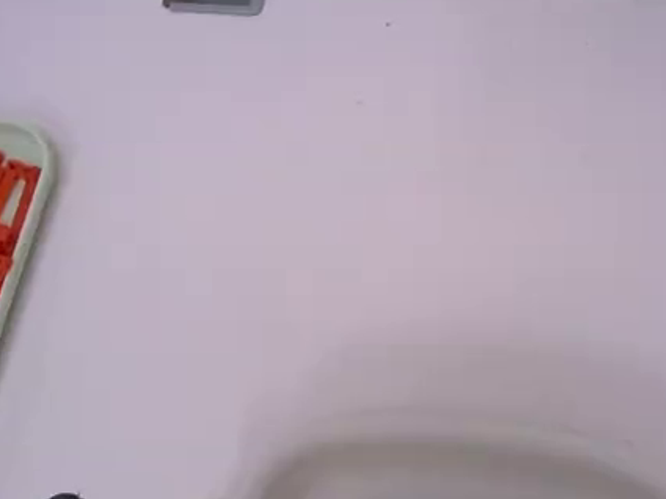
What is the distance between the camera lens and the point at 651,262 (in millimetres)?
301

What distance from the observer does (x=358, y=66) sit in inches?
14.67

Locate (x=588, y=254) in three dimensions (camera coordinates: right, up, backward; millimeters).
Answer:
(131, -3, -307)

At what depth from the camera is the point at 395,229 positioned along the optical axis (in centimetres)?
32.6

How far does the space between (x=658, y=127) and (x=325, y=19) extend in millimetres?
206

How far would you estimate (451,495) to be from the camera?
268 millimetres

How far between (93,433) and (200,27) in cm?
24.9

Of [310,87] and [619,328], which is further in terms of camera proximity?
[310,87]

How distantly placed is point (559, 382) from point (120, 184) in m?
0.260

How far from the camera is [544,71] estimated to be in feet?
1.165

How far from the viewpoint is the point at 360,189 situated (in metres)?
0.339

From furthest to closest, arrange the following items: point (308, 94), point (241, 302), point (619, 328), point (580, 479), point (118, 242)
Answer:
point (308, 94) → point (118, 242) → point (241, 302) → point (619, 328) → point (580, 479)

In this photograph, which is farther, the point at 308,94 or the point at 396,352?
the point at 308,94

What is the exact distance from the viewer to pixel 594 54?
0.356m

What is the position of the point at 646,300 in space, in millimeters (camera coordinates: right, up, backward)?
(156, -25, -293)

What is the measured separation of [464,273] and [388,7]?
0.181 m

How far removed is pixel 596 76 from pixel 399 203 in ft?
0.454

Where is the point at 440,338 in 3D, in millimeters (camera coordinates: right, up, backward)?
(53, -44, -300)

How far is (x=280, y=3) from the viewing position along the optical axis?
40.0 centimetres

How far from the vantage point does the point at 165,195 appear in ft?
1.160

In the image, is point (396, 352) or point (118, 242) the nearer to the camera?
point (396, 352)

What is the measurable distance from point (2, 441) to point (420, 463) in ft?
0.673

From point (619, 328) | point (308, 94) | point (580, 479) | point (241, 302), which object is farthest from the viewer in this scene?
point (308, 94)
